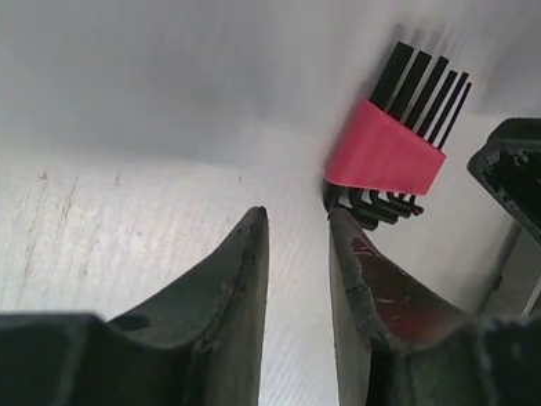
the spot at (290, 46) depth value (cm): 14.9
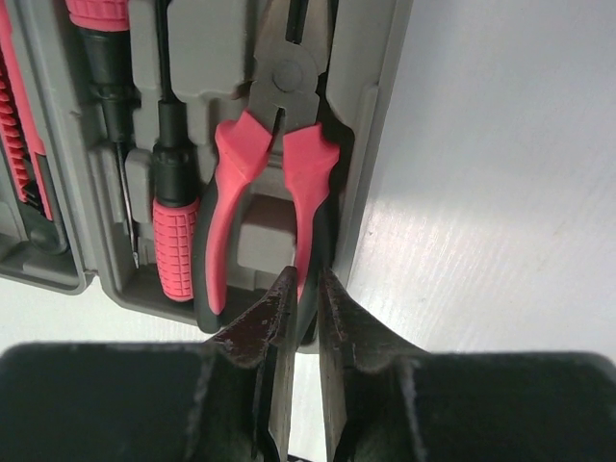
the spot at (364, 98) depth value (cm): 12.1
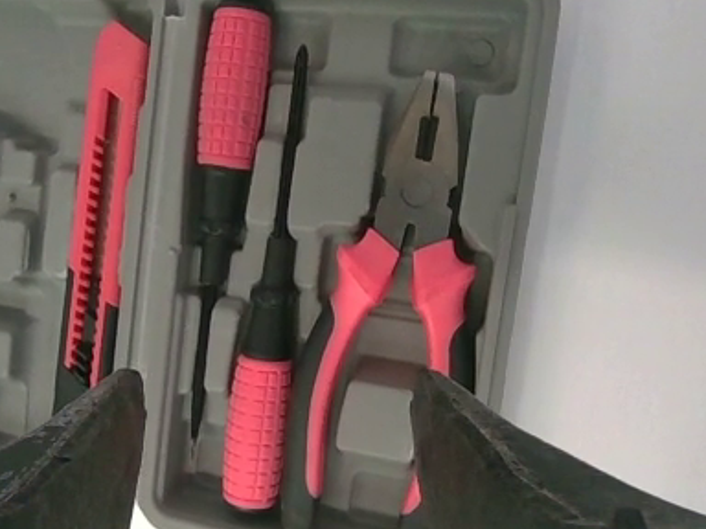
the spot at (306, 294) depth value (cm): 25.1
